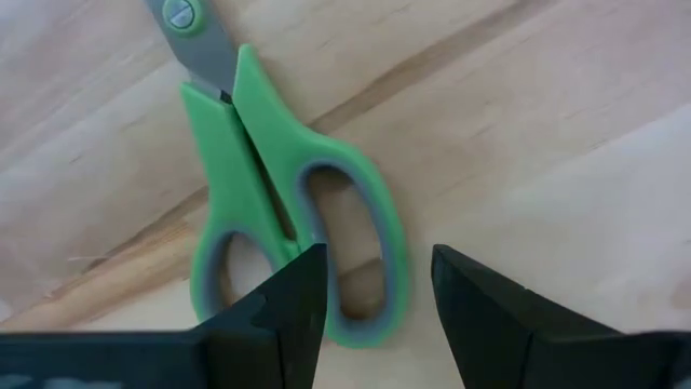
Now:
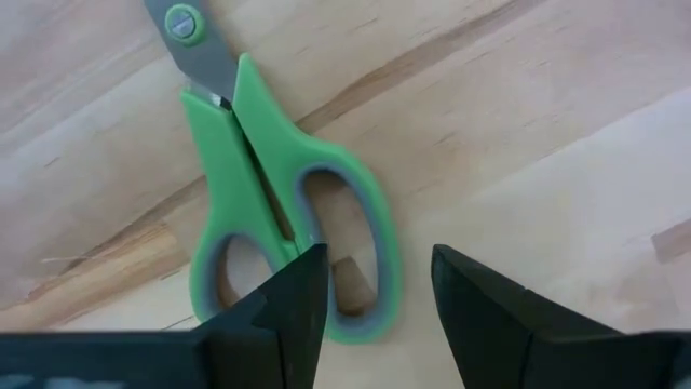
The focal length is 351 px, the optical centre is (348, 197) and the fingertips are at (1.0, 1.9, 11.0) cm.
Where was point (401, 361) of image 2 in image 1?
[406, 365]
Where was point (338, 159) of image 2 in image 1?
[343, 155]
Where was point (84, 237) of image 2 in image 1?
[107, 235]
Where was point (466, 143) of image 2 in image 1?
[490, 142]
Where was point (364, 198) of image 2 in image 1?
[369, 195]
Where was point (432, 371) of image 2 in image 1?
[440, 377]
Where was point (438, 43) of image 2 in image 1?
[475, 30]
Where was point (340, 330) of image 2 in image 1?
[345, 333]
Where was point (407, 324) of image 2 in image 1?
[413, 328]
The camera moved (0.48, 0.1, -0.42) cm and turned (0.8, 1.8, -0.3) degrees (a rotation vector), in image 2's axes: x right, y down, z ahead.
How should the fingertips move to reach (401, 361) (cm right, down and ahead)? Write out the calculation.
Same point in image 1: (406, 365)
Lens distortion: too large to triangulate
Estimated depth: about 13.8 cm
Right of the camera = (x - centre x) * depth / focal length = (401 - 348) * 13.8 / 351 = 2.1 cm
Down from the camera = (y - centre y) * depth / focal length = (361 - 197) * 13.8 / 351 = 6.4 cm
Offset = (right, down, depth) - fingertips = (2.1, 6.4, 13.8) - (1.0, 1.9, 11.0) = (1.1, 4.5, 2.8) cm
Between the fingers? no
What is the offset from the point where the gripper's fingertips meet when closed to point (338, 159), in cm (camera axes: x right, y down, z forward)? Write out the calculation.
Same point in image 1: (343, 155)
Lens distortion: small
With the camera's turn undone = (343, 155) rotated by (-0.8, -1.8, 0.3) degrees = (332, 160)
Shift in x = 332 - 338 = -6 px, too small to triangulate
Estimated depth: about 10.8 cm
Right of the camera = (x - centre x) * depth / focal length = (338 - 348) * 10.8 / 351 = -0.3 cm
Down from the camera = (y - centre y) * depth / focal length = (159 - 197) * 10.8 / 351 = -1.2 cm
Offset = (right, down, depth) - fingertips = (-0.3, -1.2, 10.8) - (1.0, 1.9, 11.0) = (-1.3, -3.1, -0.2) cm
Between the fingers? no
